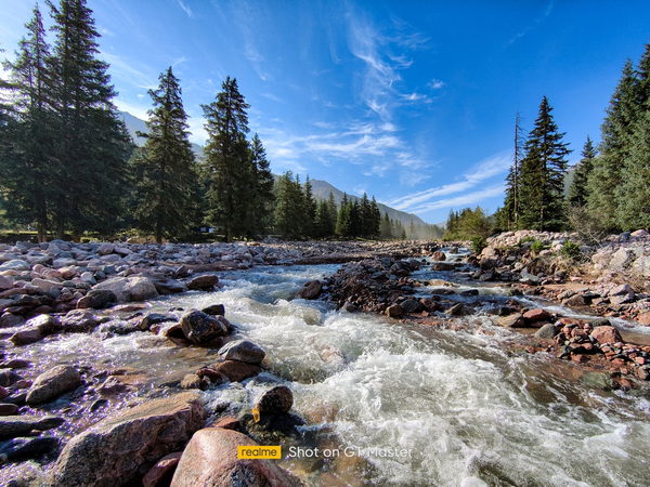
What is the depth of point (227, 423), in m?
2.719
